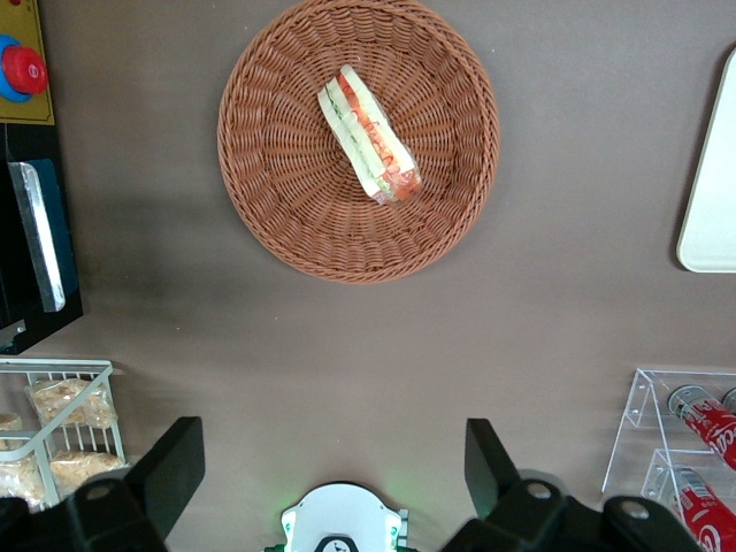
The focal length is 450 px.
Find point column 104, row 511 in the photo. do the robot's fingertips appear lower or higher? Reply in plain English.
In the photo, the robot's fingertips appear higher than point column 104, row 511.

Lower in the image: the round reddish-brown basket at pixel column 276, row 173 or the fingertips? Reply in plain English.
In the image, the fingertips appear lower than the round reddish-brown basket at pixel column 276, row 173.

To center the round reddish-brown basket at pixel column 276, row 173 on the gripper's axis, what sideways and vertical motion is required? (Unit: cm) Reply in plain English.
To line the gripper up with the round reddish-brown basket at pixel column 276, row 173 in its own frame, it should move 9.5 cm left and 11.8 cm up.

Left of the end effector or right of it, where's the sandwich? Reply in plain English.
From the hand's current position, the sandwich is to the right.

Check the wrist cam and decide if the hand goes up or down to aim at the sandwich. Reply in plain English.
To aim directly at the sandwich, the end effector must shift, in its own camera frame, up.

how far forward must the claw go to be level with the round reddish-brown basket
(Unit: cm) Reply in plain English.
In the gripper's forward direction, the gap from the tips to the round reddish-brown basket measures 37.8 cm.

